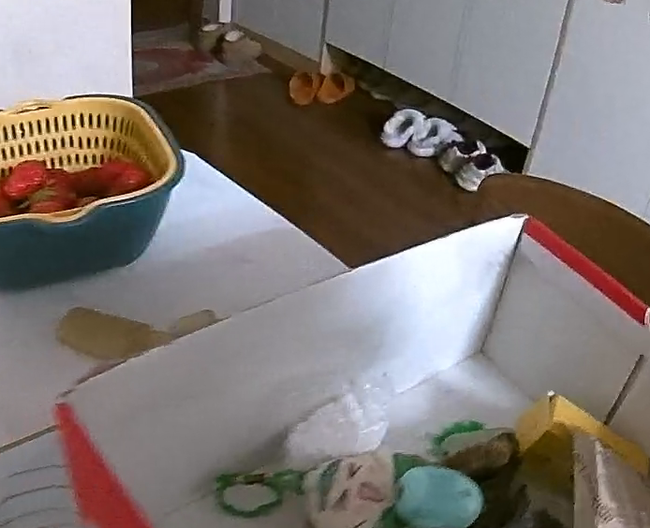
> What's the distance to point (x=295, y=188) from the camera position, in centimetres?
212.5 centimetres
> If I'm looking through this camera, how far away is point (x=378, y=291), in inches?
13.8 inches
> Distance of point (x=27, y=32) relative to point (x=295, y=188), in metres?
1.075 metres
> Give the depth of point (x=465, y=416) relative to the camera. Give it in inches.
16.2 inches
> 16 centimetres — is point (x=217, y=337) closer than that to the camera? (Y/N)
N
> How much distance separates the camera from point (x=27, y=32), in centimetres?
117.2 centimetres
